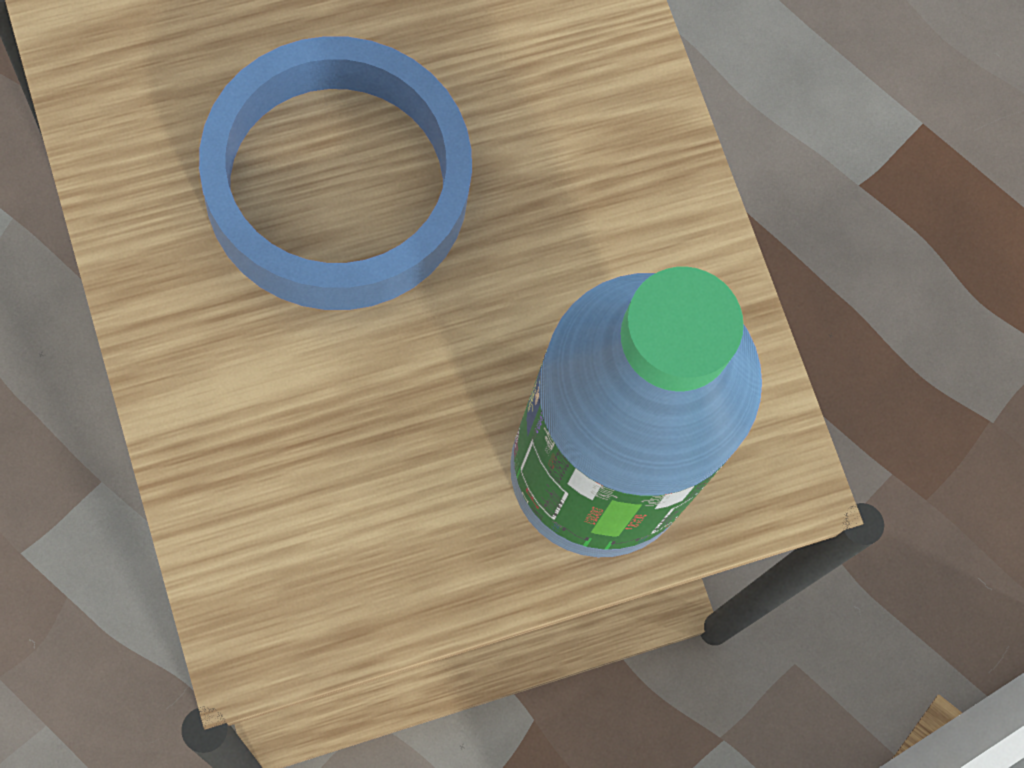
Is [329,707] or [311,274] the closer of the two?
[311,274]

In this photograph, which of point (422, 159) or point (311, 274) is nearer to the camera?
point (311, 274)

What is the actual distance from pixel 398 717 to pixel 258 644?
0.847ft

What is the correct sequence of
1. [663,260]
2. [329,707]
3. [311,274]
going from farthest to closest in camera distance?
[329,707] → [663,260] → [311,274]

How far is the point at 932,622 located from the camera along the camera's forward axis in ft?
2.866

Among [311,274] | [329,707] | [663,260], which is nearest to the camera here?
[311,274]

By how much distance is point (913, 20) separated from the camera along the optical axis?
0.966m

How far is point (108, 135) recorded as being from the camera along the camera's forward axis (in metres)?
0.626

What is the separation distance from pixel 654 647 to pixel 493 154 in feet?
1.007

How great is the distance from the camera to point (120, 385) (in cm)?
60.1

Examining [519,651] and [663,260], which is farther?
[519,651]

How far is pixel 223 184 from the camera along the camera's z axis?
0.599 metres

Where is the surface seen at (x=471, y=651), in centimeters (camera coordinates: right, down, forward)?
(-1.9, 12.8, 83.9)

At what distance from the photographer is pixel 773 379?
62.2 cm

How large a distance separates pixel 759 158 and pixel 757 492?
0.364m

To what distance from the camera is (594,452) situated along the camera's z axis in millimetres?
487

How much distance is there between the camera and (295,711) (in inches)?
32.43

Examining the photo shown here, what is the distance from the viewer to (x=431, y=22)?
649 mm

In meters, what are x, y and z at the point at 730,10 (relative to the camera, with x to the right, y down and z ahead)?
(0.119, -0.204, 0.958)

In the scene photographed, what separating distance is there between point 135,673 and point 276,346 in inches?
11.28

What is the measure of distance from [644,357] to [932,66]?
0.574 m

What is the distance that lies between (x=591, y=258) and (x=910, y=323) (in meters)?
0.340

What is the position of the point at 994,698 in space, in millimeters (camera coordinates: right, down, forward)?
(230, 150, 838)
